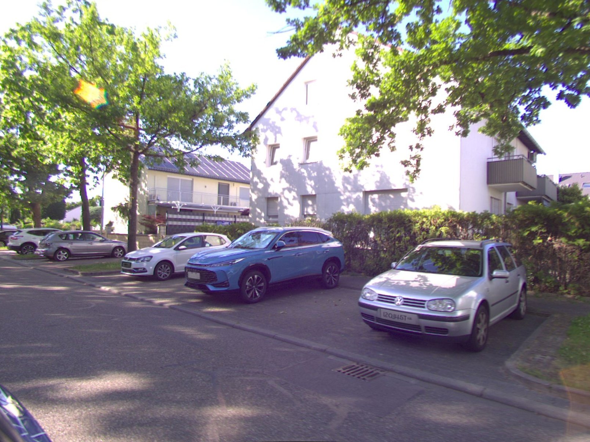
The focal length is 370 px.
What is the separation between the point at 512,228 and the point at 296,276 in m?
5.65

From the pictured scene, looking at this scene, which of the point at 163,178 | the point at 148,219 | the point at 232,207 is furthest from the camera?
the point at 232,207

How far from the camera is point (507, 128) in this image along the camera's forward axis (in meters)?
9.21

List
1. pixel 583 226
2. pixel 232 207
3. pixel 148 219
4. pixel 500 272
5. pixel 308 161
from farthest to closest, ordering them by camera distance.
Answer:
pixel 232 207, pixel 148 219, pixel 308 161, pixel 583 226, pixel 500 272

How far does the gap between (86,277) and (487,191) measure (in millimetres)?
15771

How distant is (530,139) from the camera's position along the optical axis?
65.2 ft

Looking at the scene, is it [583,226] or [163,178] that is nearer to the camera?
[583,226]

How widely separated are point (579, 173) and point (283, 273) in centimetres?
5852

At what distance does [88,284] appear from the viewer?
11.2 metres

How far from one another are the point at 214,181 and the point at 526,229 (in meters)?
27.7

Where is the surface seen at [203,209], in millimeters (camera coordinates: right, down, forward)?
(-7794, -950, 31610)

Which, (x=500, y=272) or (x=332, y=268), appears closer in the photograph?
(x=500, y=272)

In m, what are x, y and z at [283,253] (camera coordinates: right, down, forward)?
(-0.26, 0.75, 8.70)

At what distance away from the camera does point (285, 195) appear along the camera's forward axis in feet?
60.4

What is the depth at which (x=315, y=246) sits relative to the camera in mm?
9700

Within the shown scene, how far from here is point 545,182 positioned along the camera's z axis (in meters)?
19.0

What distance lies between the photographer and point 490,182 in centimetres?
1551

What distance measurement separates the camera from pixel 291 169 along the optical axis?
1819cm

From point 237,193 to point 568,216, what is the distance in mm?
30089

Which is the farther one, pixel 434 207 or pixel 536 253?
pixel 434 207

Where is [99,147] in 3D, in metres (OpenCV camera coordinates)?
(-8.51, -3.10, 16.12)

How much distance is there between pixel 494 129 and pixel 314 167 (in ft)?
27.7

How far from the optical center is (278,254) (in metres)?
8.58
